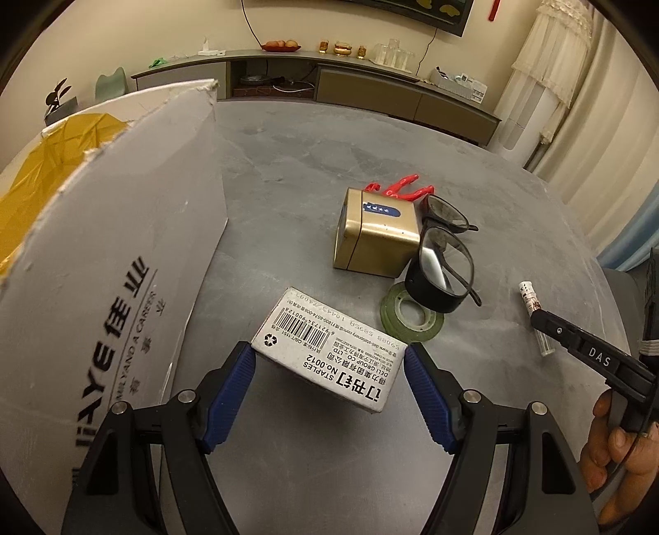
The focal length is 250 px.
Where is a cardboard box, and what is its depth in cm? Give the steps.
Position in the image: (340, 353)
Edge pixels: (267, 317), (394, 381)
Size in the image = √((394 - 267)² + (381 - 317)²) = 142 px
Real size ≈ 6.6 cm
Depth = focal length · real size / size in the image = 250 · 6.6 / 142 = 11.6 cm
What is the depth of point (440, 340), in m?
0.17
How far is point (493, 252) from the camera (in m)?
0.24
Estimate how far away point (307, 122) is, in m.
0.33
